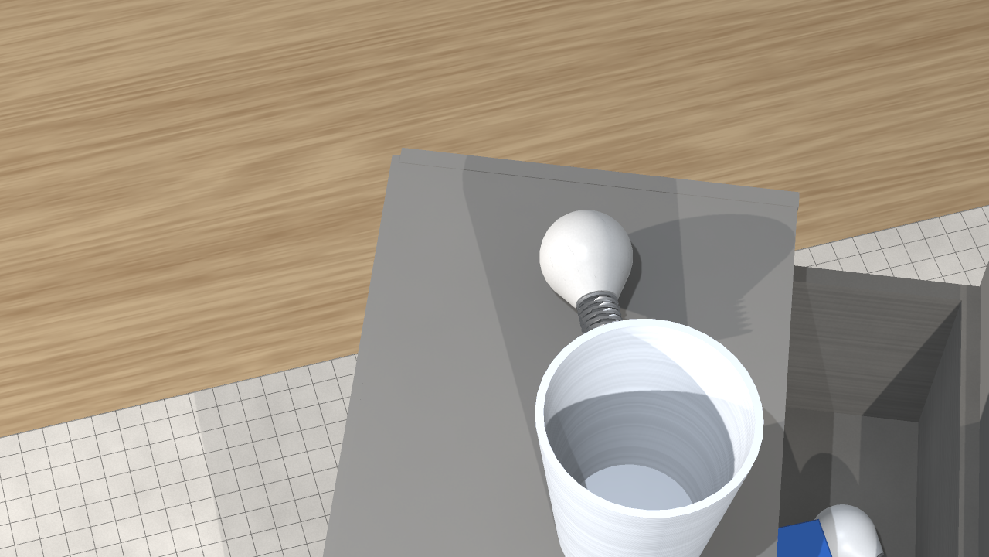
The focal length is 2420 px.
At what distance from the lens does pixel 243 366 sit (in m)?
2.445

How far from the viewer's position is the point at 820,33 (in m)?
2.701

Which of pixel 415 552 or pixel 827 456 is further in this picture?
pixel 827 456

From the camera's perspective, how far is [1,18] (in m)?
2.679

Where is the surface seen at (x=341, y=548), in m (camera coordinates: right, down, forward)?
(-0.058, 0.102, 0.917)

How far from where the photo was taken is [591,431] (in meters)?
0.911

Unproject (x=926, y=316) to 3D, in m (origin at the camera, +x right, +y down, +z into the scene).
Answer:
(0.186, 0.016, 1.041)

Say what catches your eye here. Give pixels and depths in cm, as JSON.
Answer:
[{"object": "cup", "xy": [644, 439], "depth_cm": 92.3}]

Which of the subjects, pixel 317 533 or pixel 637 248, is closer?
pixel 637 248

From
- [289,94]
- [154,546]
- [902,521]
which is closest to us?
[902,521]

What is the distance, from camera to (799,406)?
1.116m

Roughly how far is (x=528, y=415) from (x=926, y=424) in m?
0.227

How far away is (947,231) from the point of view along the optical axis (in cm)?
153.3

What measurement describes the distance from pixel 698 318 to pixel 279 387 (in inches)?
20.72

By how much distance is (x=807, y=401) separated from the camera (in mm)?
1112

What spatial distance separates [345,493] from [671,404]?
131mm

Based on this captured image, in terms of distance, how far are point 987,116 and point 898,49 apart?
0.419ft

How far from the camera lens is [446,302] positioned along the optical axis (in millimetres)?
978
